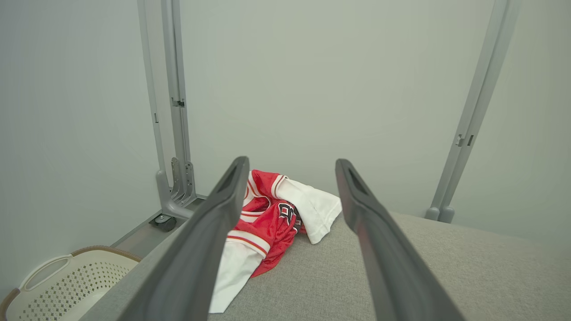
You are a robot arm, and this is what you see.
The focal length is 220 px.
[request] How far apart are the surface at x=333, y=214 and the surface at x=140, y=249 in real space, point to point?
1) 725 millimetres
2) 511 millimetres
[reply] 1) 725 millimetres
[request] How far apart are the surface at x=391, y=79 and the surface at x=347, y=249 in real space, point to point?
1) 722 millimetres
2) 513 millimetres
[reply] 2) 513 millimetres
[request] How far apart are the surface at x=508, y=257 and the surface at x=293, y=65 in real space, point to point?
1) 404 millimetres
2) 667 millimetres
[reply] 2) 667 millimetres
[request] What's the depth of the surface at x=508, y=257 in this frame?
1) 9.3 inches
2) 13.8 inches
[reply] 2) 13.8 inches
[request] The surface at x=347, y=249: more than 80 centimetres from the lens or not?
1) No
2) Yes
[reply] 1) No
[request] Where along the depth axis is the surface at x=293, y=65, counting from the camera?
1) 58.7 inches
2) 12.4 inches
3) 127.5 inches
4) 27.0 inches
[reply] 4) 27.0 inches
